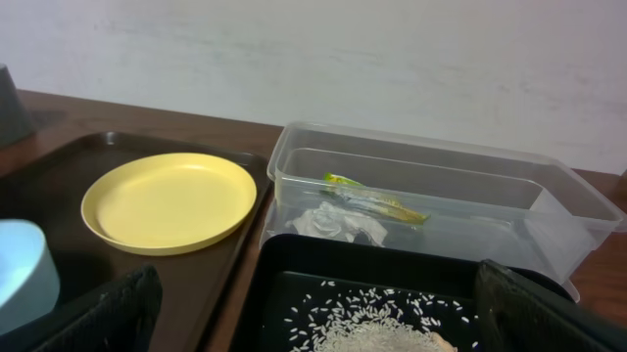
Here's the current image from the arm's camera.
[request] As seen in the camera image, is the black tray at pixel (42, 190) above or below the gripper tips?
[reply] above
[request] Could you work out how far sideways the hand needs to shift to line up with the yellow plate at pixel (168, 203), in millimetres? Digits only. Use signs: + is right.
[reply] -170
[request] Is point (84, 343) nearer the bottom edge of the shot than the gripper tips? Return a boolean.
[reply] true
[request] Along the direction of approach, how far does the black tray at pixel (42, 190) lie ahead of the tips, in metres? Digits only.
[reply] 0.260
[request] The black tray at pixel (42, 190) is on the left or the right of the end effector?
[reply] left
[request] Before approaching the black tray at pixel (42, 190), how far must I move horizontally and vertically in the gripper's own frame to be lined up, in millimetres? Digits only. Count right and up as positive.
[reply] -322, -102
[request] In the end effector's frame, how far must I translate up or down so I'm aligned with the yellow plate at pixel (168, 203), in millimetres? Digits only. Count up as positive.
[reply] -116
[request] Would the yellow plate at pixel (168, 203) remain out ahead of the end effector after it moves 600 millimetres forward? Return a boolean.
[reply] false
